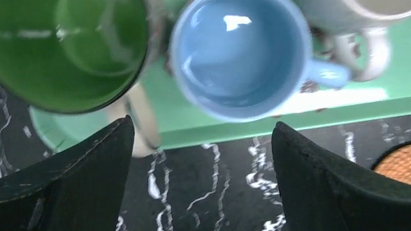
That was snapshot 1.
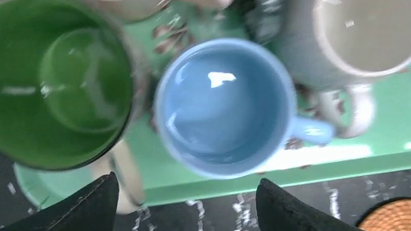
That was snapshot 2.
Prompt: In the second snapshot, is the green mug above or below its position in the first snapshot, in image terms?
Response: below

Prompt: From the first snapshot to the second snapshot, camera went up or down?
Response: up

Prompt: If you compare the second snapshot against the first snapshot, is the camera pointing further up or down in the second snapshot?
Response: up

